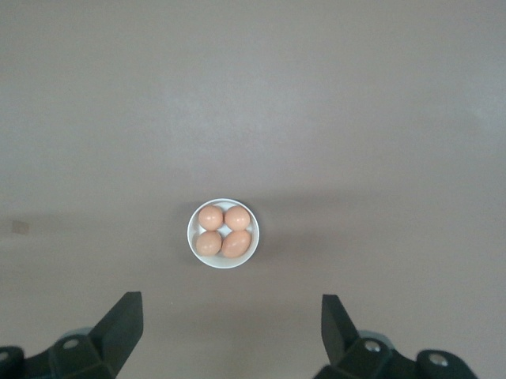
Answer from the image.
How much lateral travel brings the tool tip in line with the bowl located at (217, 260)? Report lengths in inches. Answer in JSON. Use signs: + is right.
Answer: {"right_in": -2.0}
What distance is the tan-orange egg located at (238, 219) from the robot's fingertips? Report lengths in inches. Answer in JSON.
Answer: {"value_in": 13.2}
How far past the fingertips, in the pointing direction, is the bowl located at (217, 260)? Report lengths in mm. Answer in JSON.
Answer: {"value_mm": 346}
